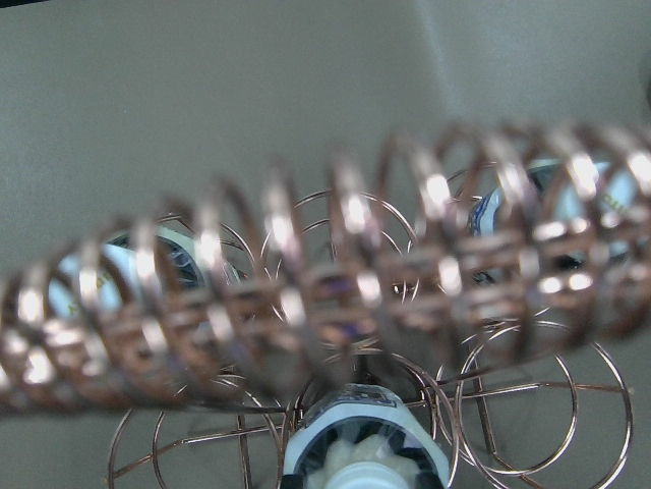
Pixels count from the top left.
the spot at pixel (510, 402) range from camera:
0.34 m.
direct distance the spot at pixel (510, 402)–the spot at pixel (227, 90):
0.33 m.
the spot at pixel (227, 90) depth (from camera):
0.41 m.
the spot at pixel (19, 450) distance to camera:
0.34 m.
the spot at pixel (87, 55) z distance from camera:
0.42 m.
the spot at pixel (411, 97) distance from lens:
0.40 m.
depth reading for the spot at pixel (338, 109):
0.40 m.
the spot at pixel (39, 77) camera depth:
0.41 m.
